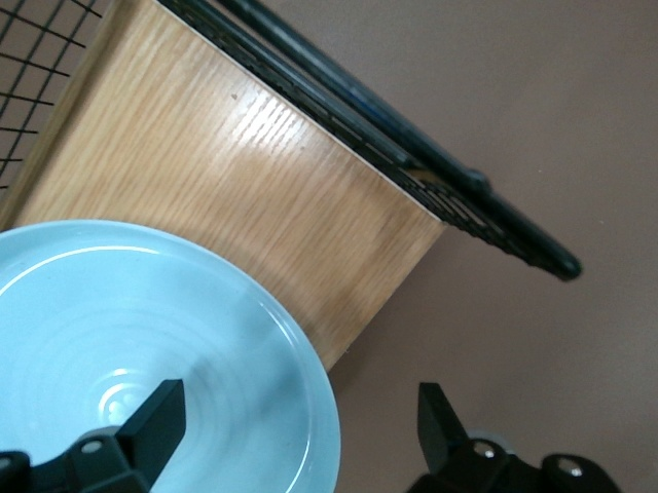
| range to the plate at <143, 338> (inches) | 6.5 |
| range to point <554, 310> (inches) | 13.4 |
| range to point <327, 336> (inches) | 6.8 |
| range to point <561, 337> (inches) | 13.6 |
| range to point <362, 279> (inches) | 6.6 |
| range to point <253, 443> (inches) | 6.9 |
